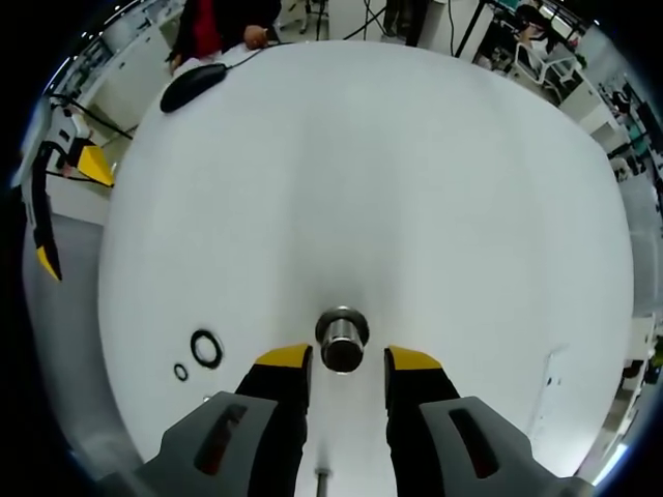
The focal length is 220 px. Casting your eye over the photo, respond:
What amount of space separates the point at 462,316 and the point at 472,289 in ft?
0.08

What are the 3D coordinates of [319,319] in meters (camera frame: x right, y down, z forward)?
(-0.013, 0.045, 0.144)

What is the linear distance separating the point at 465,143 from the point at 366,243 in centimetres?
15.1

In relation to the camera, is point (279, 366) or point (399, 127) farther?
point (399, 127)

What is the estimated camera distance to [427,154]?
0.561 feet

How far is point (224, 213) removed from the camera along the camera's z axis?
163 mm

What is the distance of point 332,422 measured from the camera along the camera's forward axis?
5.29 inches

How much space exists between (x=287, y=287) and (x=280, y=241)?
1.34 inches

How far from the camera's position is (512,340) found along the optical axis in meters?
0.14

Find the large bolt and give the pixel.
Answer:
(342, 338)

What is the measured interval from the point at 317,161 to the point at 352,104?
0.08 meters

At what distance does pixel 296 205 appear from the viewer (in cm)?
16.3

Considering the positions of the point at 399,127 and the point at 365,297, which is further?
the point at 399,127

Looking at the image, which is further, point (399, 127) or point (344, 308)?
point (399, 127)

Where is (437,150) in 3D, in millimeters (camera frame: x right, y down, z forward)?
(91, -95, 172)

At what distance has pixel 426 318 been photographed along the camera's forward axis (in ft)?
0.49

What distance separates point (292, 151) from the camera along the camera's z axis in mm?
172

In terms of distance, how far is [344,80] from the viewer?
18.8 cm
